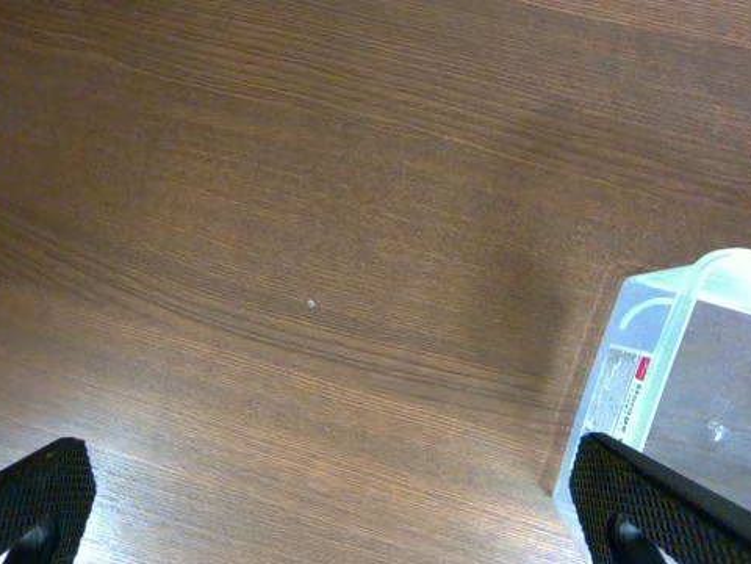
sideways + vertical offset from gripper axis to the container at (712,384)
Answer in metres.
right 0.243 meters, down 0.130 meters
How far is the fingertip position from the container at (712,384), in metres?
0.337 meters
